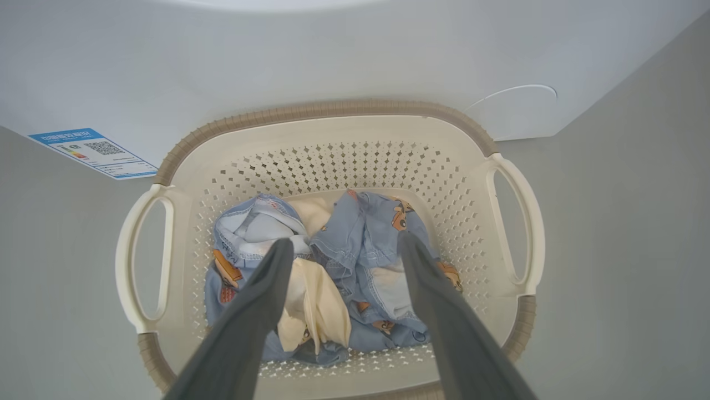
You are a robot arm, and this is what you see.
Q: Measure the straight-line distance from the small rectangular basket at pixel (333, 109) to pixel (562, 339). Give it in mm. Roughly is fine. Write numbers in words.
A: Three hundred fifty-two millimetres.
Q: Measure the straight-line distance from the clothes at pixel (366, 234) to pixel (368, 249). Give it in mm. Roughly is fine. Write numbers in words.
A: Sixteen millimetres.
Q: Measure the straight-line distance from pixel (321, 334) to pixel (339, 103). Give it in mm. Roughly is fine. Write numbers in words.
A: Two hundred millimetres.
